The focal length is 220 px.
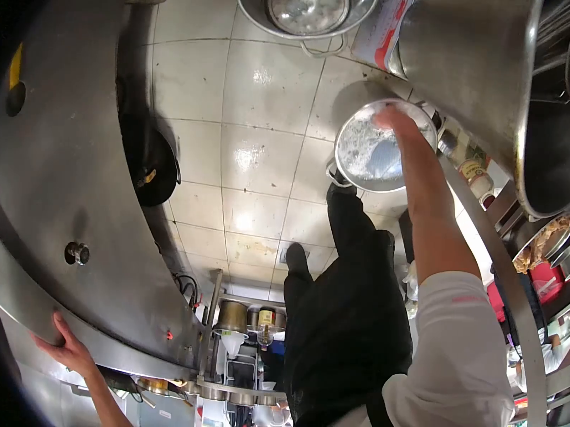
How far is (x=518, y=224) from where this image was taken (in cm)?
21.1

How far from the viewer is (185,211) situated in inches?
42.54

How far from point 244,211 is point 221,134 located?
39.6cm

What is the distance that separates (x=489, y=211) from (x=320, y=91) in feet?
1.93

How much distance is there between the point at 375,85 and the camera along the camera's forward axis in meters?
0.57

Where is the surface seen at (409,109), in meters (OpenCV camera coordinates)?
(0.274, -0.239, 0.400)

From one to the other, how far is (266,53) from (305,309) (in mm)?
789

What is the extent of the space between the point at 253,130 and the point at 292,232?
1.826ft

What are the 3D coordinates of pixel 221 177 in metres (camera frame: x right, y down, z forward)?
(-0.273, -0.150, 0.908)

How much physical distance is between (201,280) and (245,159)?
1.21 meters

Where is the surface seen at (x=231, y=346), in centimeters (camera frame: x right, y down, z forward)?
(-37.6, 85.8, 121.7)

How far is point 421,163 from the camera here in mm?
282

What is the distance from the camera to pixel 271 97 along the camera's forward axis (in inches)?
25.58

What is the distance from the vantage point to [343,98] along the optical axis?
0.63 meters

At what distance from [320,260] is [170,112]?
3.577ft

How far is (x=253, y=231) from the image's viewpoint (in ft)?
3.77

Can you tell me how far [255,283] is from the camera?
1619 mm

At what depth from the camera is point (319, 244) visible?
1.19 m
